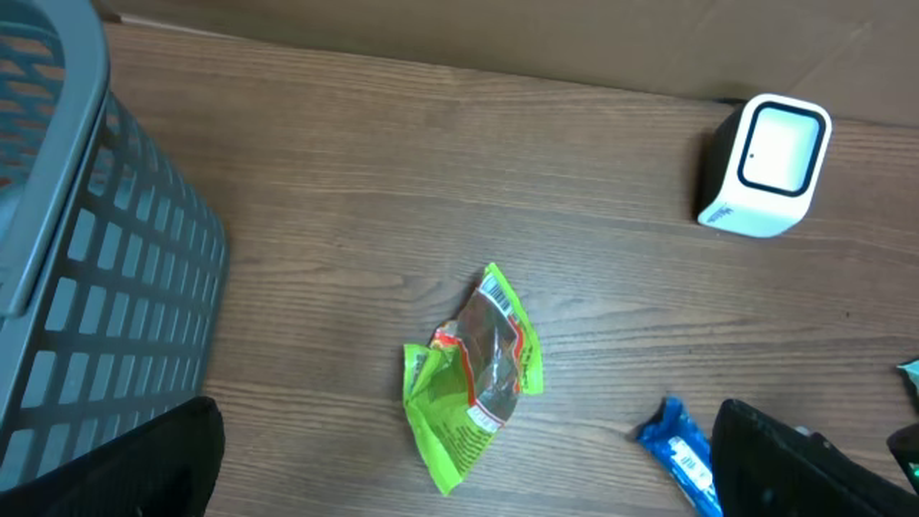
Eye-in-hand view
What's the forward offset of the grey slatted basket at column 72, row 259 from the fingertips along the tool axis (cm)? 14.6
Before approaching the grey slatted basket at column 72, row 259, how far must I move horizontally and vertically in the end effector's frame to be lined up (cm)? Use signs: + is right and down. [-20.4, 3.4]
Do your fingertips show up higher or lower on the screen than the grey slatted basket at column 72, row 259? lower
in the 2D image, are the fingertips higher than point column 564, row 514 yes
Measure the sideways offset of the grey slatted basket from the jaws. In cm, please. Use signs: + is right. -20.4
